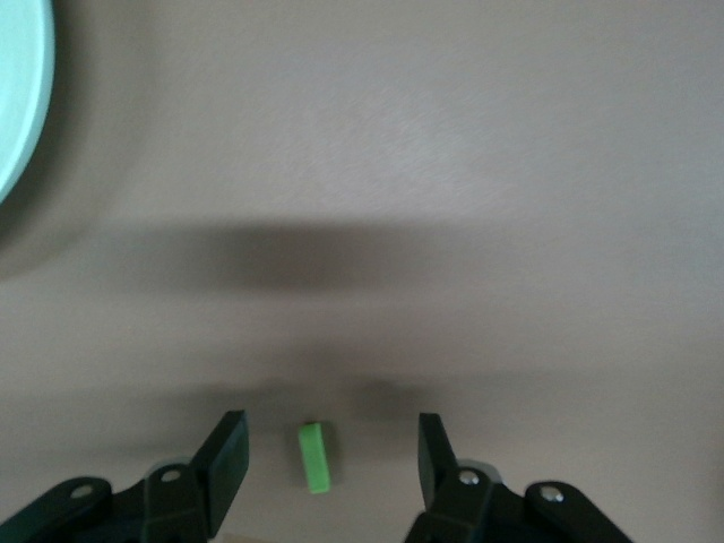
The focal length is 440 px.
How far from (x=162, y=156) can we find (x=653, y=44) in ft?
0.688

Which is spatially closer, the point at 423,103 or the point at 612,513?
the point at 423,103

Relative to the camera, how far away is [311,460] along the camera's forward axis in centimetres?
19.3

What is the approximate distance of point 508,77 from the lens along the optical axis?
181mm

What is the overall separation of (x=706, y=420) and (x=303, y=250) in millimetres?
204

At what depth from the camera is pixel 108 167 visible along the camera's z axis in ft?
0.596

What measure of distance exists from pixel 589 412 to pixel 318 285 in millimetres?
139

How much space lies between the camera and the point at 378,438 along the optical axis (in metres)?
0.201

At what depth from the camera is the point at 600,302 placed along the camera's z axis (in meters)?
0.195

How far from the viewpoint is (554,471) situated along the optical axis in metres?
0.206

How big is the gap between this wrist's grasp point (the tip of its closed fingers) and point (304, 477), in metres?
0.056

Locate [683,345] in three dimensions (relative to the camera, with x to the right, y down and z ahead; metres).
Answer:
(0.146, 0.033, 0.199)

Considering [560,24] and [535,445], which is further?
[535,445]

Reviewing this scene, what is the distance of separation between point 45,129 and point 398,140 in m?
0.146

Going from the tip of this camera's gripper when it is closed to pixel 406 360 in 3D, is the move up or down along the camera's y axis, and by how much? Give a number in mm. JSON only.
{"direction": "up", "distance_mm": 21}

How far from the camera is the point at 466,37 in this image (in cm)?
17.8

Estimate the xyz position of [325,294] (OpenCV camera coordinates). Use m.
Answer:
(-0.017, 0.009, 0.191)

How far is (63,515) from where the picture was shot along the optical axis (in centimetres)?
9.7

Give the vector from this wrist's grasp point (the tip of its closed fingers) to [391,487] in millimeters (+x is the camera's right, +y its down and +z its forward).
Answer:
(24, 41, 41)

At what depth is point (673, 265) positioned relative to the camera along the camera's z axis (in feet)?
0.634

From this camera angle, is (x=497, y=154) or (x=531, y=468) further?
(x=531, y=468)

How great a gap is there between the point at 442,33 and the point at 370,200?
74 mm

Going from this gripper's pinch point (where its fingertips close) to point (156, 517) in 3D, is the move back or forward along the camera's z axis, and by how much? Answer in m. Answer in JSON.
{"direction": "back", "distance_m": 0.068}

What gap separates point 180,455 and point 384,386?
9.9cm

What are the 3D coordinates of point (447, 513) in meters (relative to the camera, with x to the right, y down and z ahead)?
(0.018, 0.053, 0.096)
